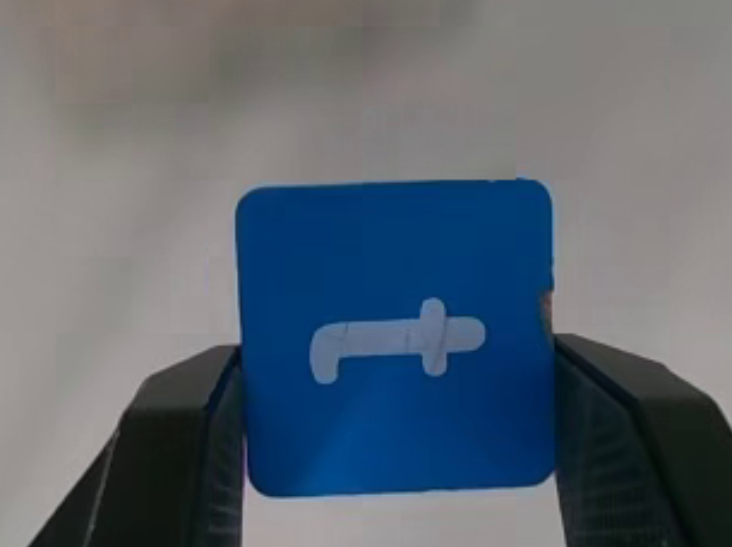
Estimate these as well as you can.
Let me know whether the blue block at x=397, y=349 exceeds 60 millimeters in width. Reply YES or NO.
NO
